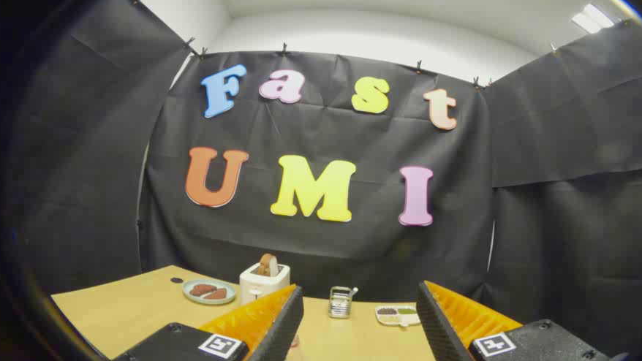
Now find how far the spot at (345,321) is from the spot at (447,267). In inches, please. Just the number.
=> 22.3
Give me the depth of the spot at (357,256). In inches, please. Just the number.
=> 36.8
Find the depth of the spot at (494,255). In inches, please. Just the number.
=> 33.4
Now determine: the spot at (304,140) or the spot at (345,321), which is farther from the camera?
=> spot at (304,140)
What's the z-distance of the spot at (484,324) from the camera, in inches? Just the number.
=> 2.7
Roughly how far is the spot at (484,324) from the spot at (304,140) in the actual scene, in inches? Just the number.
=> 42.9
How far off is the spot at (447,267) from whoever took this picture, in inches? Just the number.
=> 35.3
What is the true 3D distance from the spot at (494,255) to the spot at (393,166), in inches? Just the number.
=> 27.4
